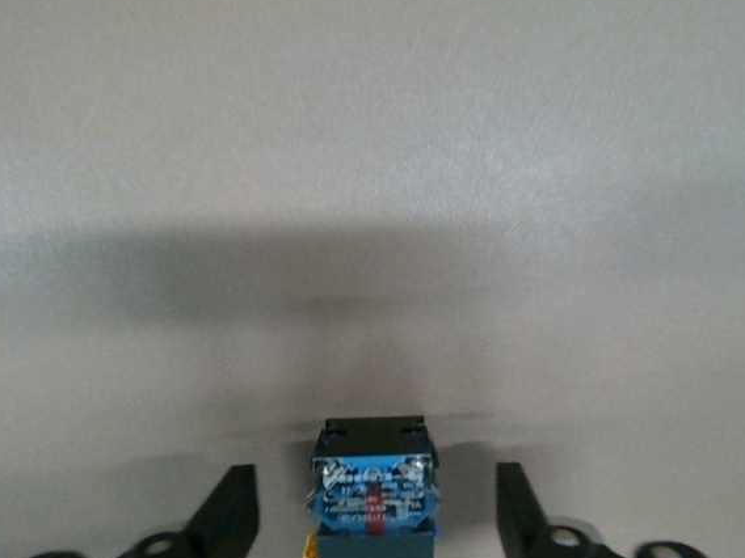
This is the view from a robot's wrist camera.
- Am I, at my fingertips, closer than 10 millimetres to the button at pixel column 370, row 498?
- Nope.
